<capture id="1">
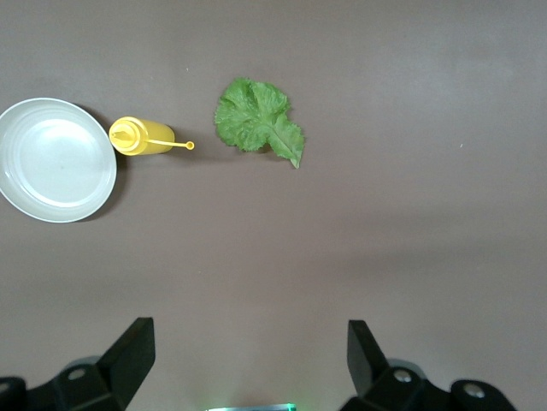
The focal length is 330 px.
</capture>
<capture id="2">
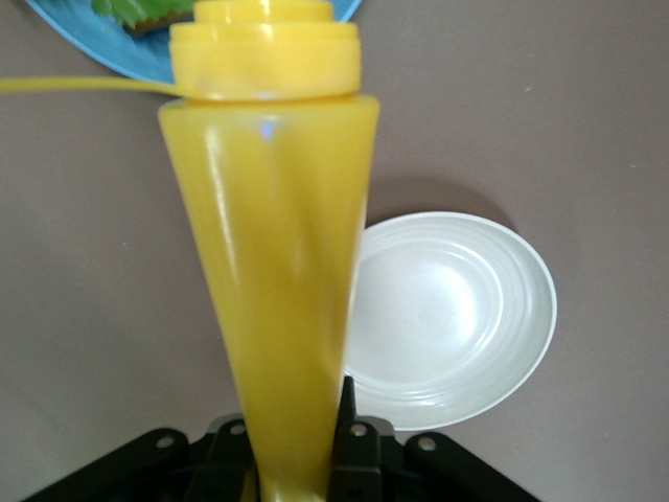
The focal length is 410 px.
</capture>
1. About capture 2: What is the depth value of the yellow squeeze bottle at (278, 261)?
about 96 mm
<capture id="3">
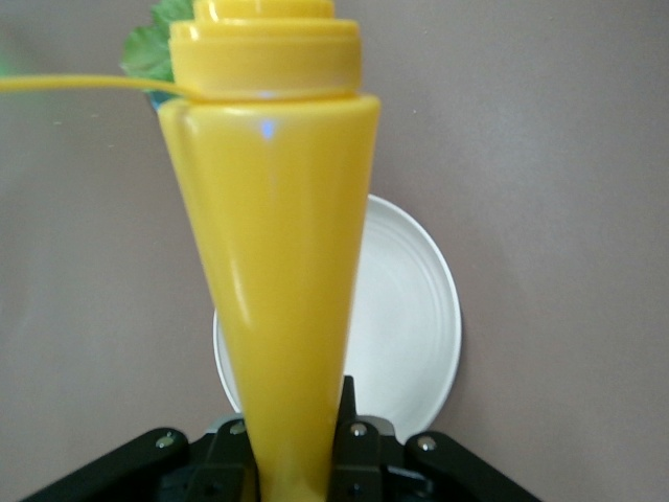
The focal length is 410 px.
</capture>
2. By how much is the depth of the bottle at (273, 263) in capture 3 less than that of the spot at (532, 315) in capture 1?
546 mm
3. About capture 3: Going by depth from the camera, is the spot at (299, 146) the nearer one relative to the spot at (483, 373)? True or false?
true
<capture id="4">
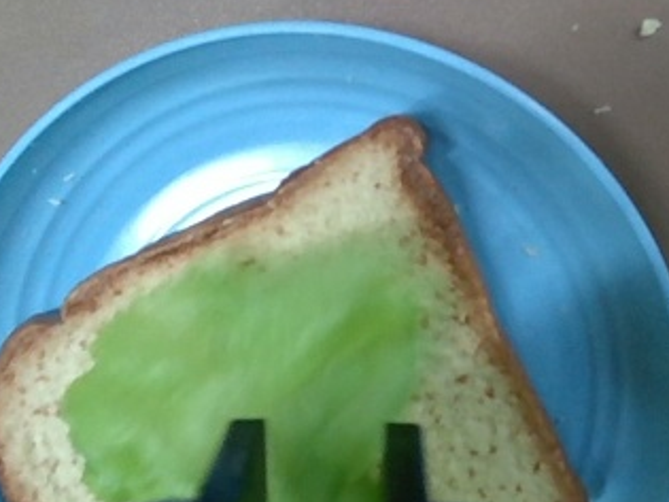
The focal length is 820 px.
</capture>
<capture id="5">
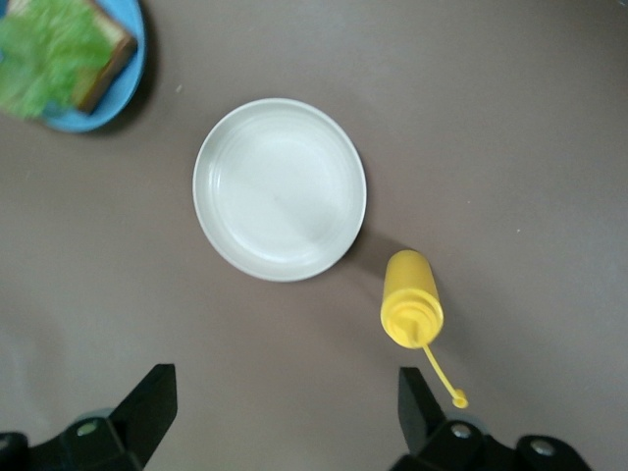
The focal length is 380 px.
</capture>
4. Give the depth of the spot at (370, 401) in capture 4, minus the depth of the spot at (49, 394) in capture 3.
-238 mm
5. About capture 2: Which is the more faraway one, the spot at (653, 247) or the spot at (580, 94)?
the spot at (653, 247)
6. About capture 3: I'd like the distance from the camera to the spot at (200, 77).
about 86 mm
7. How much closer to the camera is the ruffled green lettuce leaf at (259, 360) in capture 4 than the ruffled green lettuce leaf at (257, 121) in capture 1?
329 mm
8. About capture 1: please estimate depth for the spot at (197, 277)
about 598 mm
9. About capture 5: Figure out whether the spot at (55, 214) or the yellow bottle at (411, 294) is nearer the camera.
the yellow bottle at (411, 294)
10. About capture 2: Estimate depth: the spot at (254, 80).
about 87 mm
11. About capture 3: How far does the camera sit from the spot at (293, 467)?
about 109 mm
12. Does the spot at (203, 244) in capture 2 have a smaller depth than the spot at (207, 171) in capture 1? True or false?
true
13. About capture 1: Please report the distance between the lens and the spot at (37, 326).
about 604 mm
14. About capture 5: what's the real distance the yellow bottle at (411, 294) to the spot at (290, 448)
about 348 mm
